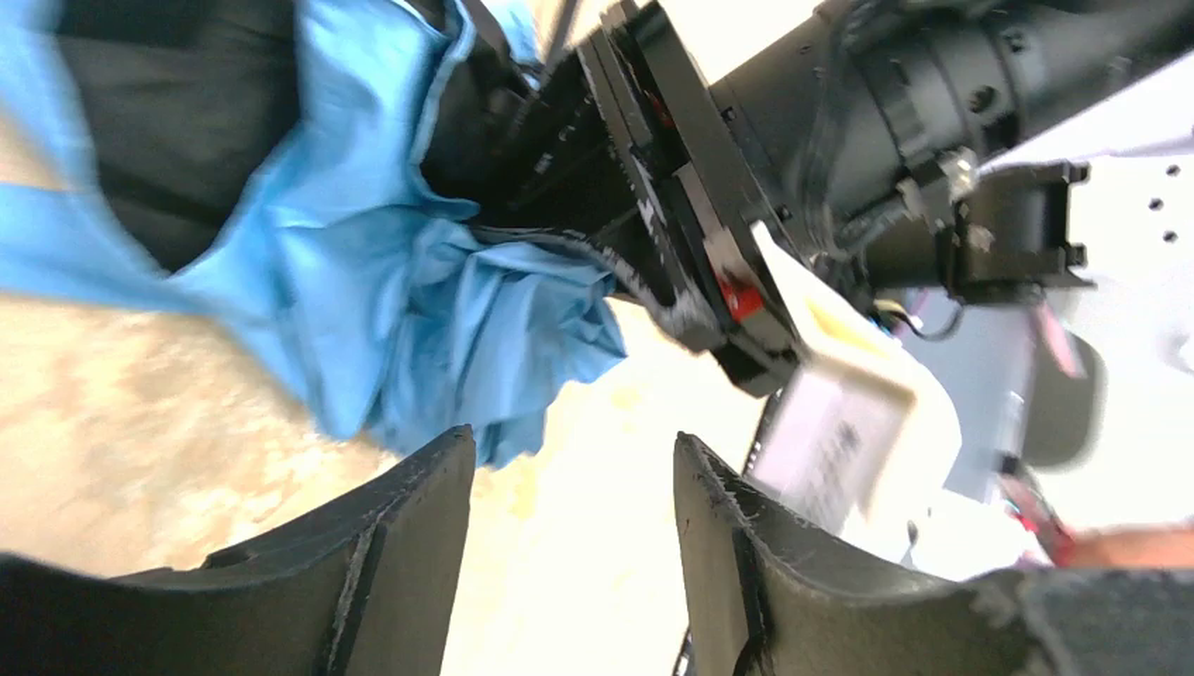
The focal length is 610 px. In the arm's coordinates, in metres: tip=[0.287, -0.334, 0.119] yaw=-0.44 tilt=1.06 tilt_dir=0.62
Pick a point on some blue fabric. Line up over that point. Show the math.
Blue fabric: pixel (424, 331)
Where the gripper would land: (506, 430)
Gap right in the picture ≈ -0.011 m
Gap up in the picture ≈ 0.028 m
Picture right, in the arm's axes = (cos(yaw), sin(yaw)) = (cos(-0.44), sin(-0.44)) = (0.905, -0.426)
Picture up, in the arm's axes = (-sin(yaw), cos(yaw)) = (0.426, 0.905)
Move = gap right × picture right + gap up × picture up = -0.011 × (0.905, -0.426) + 0.028 × (0.426, 0.905) = (0.002, 0.030) m
Goal = tip + move = (0.287, -0.334) + (0.002, 0.030) = (0.289, -0.304) m
Distance to move = √(0.002² + 0.030²) = 0.030 m
Lined up before moving (within 0.02 m)? 0.030 ≥ 0.02, so no
